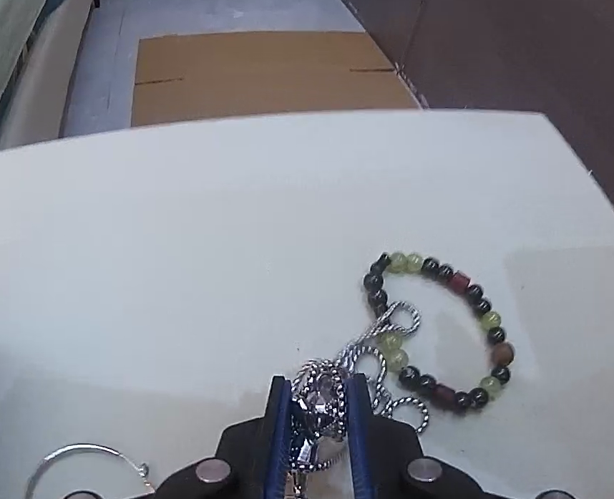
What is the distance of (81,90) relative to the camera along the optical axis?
0.939 meters

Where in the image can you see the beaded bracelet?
(434, 335)

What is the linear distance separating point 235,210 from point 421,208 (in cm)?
8.8

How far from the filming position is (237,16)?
123.2 centimetres

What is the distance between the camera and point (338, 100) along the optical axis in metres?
1.008

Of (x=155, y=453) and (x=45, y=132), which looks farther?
(x=45, y=132)

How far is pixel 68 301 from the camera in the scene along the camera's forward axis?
0.154m

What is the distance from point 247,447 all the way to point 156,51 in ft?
3.960

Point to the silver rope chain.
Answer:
(320, 414)

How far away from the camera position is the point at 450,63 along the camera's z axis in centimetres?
90.0

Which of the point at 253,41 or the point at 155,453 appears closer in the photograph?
the point at 155,453

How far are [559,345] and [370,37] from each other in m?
1.277

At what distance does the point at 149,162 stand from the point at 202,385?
0.373 ft

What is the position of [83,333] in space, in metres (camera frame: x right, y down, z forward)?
(-0.084, 0.031, 0.148)

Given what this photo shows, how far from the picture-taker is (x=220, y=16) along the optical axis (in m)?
1.222

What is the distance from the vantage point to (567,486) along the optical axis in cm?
13.3

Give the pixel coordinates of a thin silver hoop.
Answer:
(73,467)

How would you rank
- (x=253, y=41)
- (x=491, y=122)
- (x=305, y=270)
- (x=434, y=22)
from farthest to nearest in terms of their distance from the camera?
1. (x=253, y=41)
2. (x=434, y=22)
3. (x=491, y=122)
4. (x=305, y=270)

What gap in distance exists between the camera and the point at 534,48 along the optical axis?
65.2cm

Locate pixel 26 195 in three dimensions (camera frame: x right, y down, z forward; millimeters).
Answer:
(-135, -28, 180)
